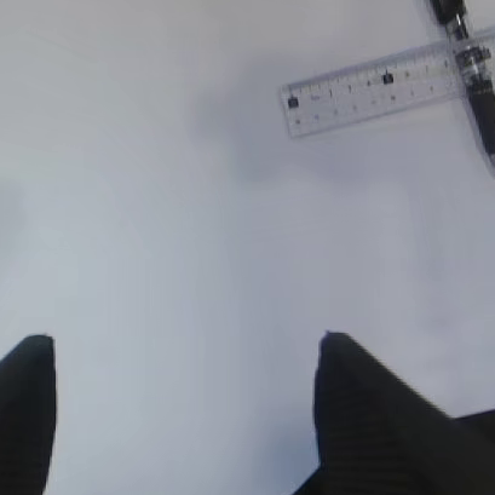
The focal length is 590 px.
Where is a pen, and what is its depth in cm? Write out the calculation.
Pixel: (473, 81)
Edges: (457, 66), (489, 55)
Apparent span = sqrt((489 - 457)^2 + (66 - 55)^2) = 34 px
Physical span: about 1.7 cm
Depth = focal length * physical span / apparent span = 590 * 1.7 / 34 = 29.5 cm
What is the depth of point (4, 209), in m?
0.311
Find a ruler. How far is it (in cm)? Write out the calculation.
Pixel: (420, 76)
Edges: (418, 49), (432, 101)
Apparent span = sqrt((432 - 418)^2 + (101 - 49)^2) = 54 px
Physical span: about 2.9 cm
Depth = focal length * physical span / apparent span = 590 * 2.9 / 54 = 31.7 cm
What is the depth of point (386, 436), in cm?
8.7
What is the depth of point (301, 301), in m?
0.313
